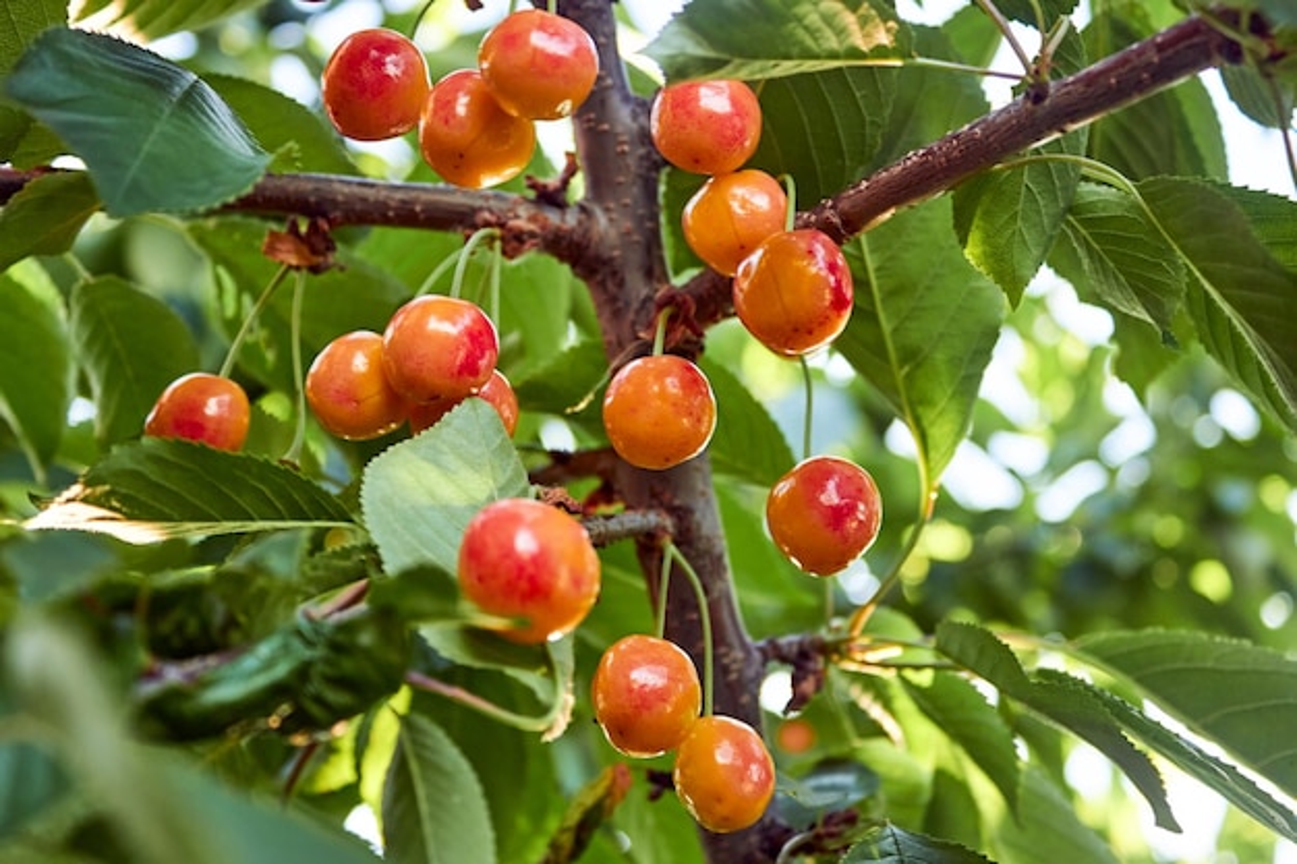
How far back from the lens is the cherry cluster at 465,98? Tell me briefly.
Estimated at 16.9 in.
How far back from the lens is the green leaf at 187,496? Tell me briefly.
Estimated at 15.6 in.
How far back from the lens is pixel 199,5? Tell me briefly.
Estimated at 19.5 in.
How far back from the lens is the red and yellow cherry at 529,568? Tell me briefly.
Estimated at 13.1 in.
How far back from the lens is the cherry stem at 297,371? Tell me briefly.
Estimated at 18.4 in.
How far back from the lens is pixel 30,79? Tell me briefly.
Estimated at 14.7 in.
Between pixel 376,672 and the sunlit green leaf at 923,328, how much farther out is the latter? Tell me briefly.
7.3 in more distance.
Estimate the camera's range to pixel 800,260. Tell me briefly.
Depth: 15.9 in.
